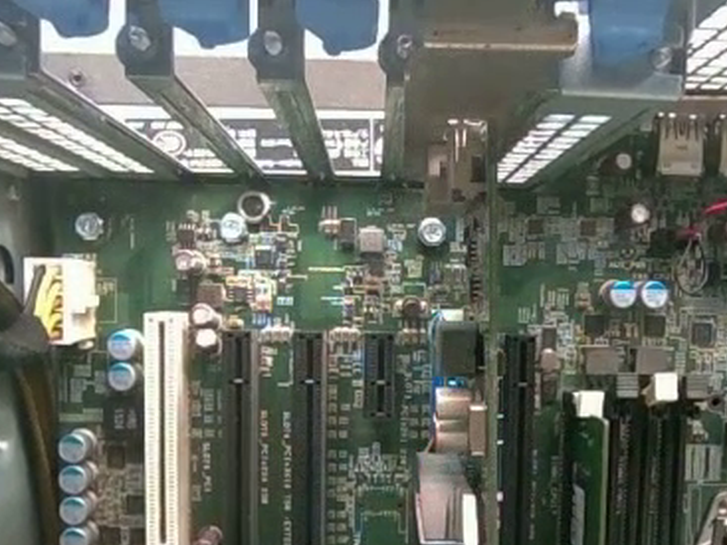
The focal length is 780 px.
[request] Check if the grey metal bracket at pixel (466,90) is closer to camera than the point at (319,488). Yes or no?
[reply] Yes
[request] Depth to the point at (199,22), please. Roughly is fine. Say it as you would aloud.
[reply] Twelve centimetres
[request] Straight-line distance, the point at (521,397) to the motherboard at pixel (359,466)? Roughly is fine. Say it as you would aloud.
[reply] Five centimetres
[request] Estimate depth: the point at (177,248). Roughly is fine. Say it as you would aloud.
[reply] Twenty-three centimetres
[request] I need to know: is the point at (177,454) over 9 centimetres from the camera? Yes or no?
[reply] Yes
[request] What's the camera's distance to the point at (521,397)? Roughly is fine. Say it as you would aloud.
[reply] Twenty-three centimetres
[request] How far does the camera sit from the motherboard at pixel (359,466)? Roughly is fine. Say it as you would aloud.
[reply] Twenty-three centimetres
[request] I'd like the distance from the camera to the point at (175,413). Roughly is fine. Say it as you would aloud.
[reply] Twenty-two centimetres
